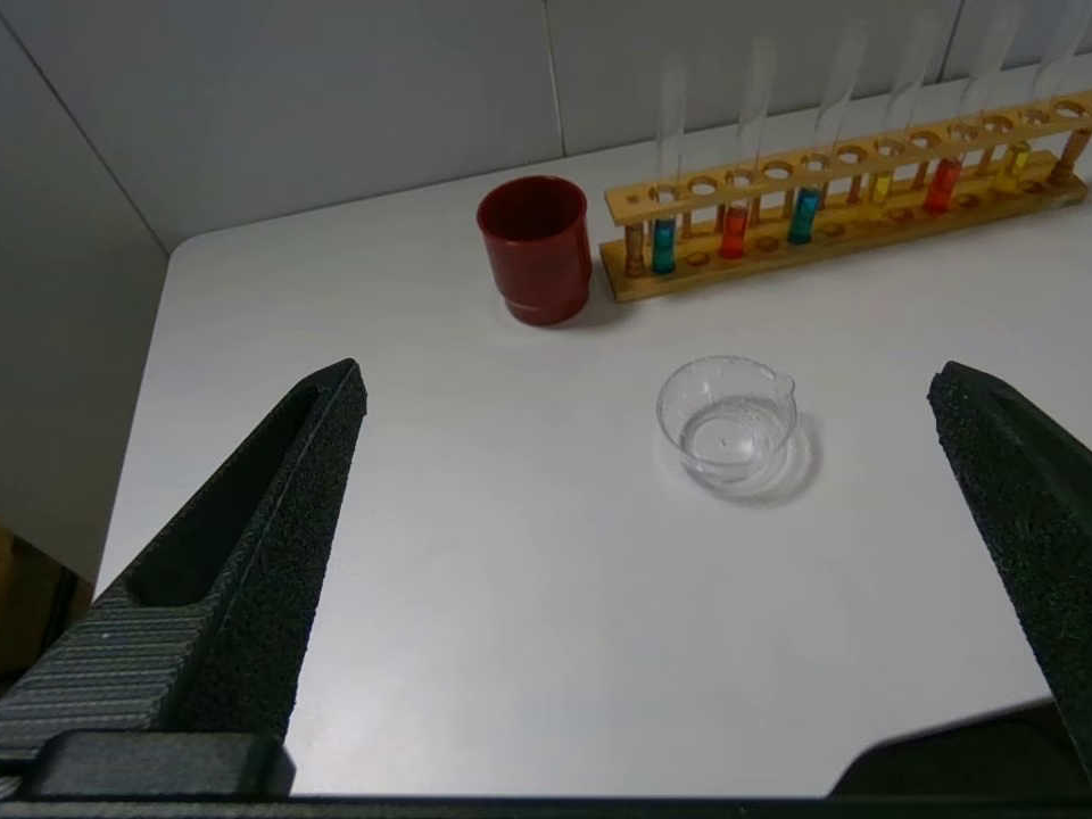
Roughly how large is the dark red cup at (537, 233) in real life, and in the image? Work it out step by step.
Actual size ~ 11.2 cm
Endpoints: (521, 177), (564, 320)
Size in pixels = sqrt((564 - 521)**2 + (320 - 177)**2) = 149 px
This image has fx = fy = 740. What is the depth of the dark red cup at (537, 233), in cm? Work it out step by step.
Depth = focal length * actual size / size in pixels = 740 * 11.2 / 149 = 55.6 cm
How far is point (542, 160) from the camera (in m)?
0.72
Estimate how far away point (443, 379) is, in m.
0.55
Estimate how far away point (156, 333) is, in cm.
61.0
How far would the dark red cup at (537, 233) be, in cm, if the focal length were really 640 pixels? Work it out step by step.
Depth = focal length * actual size / size in pixels = 640 * 11.2 / 149 = 48.1 cm
